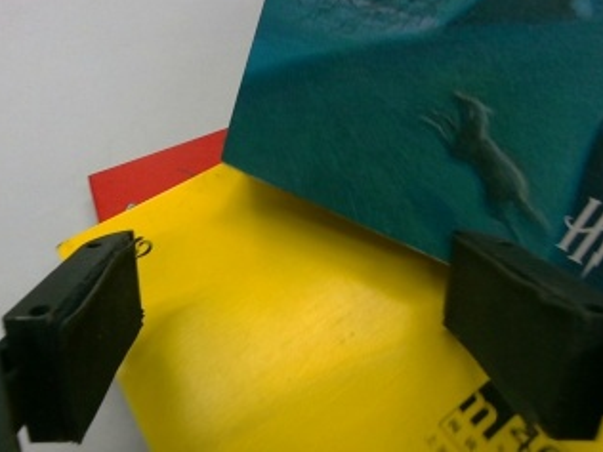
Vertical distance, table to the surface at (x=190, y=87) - 0.0 cm
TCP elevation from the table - 3.3 cm
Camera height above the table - 13.1 cm
